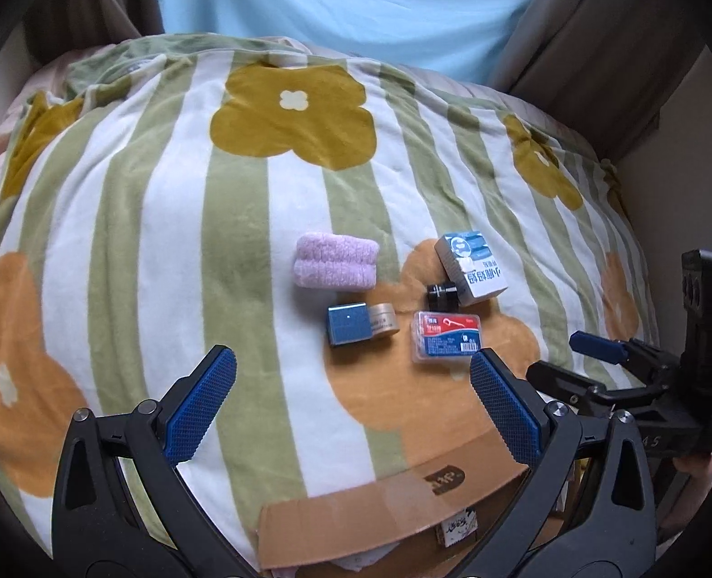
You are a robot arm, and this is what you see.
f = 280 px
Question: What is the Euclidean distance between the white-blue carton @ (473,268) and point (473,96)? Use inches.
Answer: 23

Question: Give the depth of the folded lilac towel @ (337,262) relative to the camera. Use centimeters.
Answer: 27

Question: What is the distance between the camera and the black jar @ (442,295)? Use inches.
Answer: 12

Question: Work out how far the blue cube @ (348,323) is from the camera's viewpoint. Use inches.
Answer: 10

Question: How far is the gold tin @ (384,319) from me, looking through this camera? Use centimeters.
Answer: 28

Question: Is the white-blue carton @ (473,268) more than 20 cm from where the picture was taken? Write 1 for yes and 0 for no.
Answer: 1

